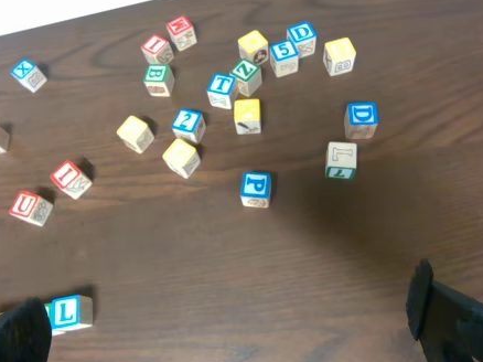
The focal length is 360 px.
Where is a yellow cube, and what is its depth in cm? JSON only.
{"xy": [339, 55], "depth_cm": 43.9}
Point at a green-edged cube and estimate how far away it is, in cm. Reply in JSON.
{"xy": [160, 80], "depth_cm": 46.6}
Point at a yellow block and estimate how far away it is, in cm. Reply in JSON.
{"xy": [245, 105], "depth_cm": 42.9}
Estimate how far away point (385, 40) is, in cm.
47.4
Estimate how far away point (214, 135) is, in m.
0.456
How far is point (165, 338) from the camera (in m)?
0.369
